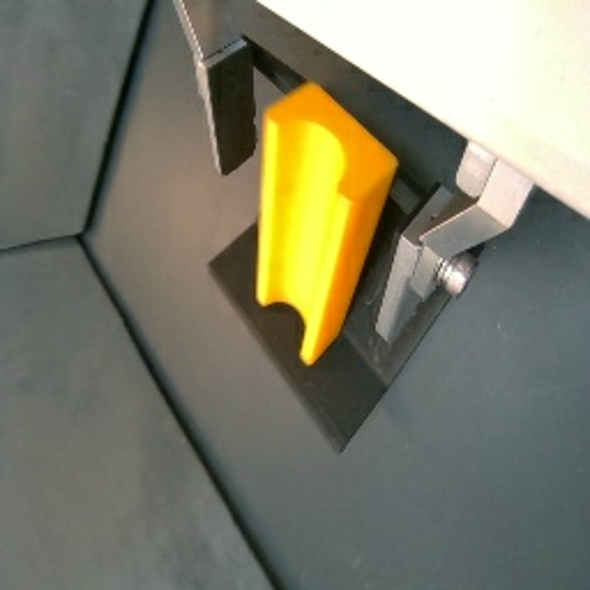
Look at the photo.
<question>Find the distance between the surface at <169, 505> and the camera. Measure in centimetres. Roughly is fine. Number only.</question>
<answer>28</answer>
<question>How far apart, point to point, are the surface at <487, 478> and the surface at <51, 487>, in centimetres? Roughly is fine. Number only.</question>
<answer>32</answer>
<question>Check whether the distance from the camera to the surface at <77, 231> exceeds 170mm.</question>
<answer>yes</answer>
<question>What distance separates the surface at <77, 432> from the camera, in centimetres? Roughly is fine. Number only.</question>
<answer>30</answer>
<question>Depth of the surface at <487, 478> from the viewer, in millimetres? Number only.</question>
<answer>189</answer>
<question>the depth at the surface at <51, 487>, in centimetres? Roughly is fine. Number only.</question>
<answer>29</answer>
